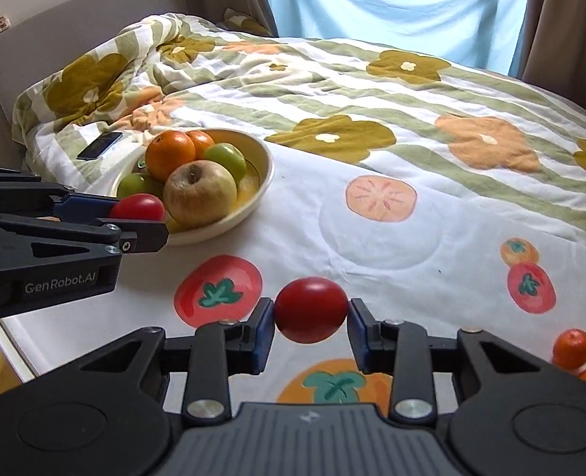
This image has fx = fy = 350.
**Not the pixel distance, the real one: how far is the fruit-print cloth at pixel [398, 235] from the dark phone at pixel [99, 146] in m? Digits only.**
0.875

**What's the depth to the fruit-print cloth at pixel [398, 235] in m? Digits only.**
0.353

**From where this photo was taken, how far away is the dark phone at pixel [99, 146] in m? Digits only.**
0.872

